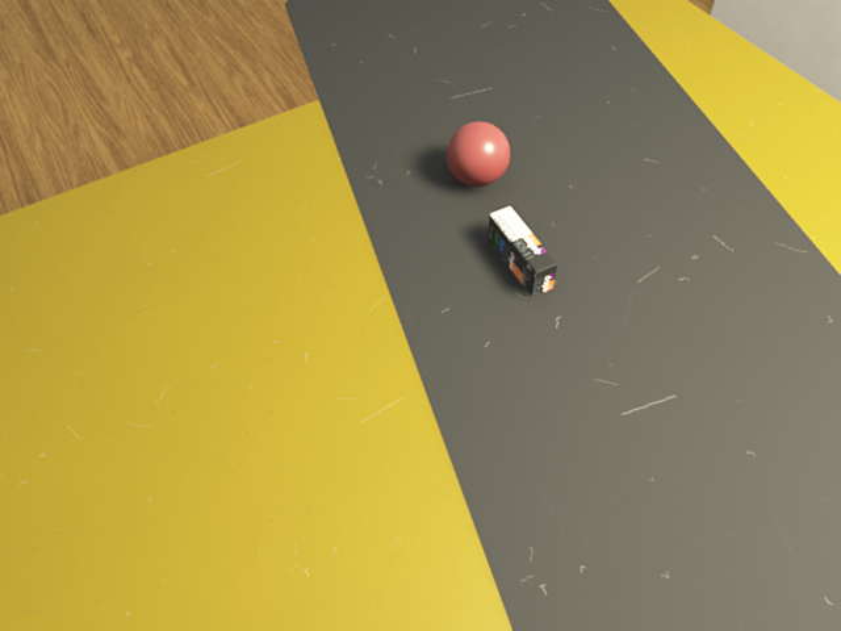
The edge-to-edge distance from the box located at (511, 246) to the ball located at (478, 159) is 31 mm.
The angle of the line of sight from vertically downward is 37°.
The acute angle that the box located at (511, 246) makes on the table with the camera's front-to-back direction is 26°.
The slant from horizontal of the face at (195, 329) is 0°.
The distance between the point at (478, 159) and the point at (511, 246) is 63 mm.
